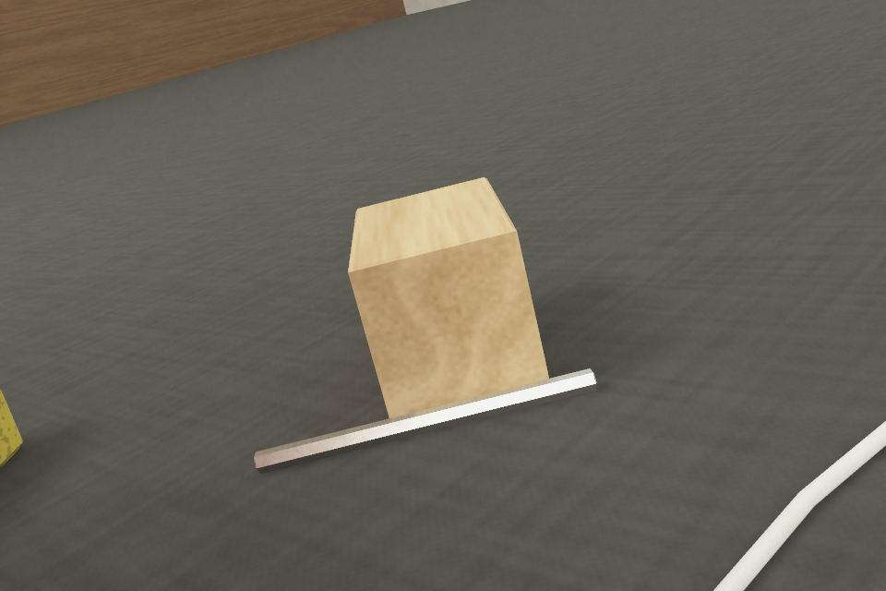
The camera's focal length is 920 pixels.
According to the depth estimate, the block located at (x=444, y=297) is 21.3 cm from the camera.
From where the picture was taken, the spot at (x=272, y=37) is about 398.3 cm away.
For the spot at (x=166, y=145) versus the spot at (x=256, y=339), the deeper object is the spot at (x=166, y=145).
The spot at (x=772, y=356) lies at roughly 21.2 cm from the camera.
